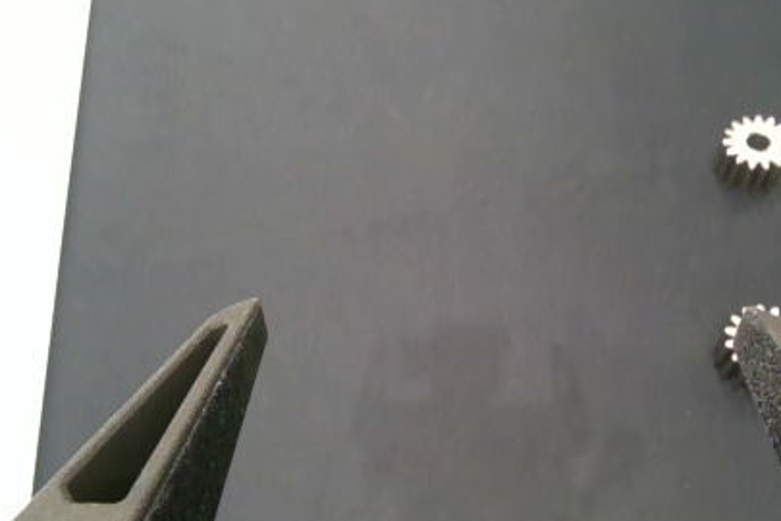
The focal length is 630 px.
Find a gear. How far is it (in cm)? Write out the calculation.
Location: (754, 149)
Edge pixels: (749, 188), (762, 118)
Span in the image = √((762 - 749)² + (188 - 118)²) = 71 px
Actual span ≈ 4.5 cm
Depth = focal length · actual span / span in the image = 630 · 4.5 / 71 = 39.9 cm
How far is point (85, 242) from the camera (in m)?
0.434
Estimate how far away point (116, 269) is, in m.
0.422
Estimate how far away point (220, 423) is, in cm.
9.9
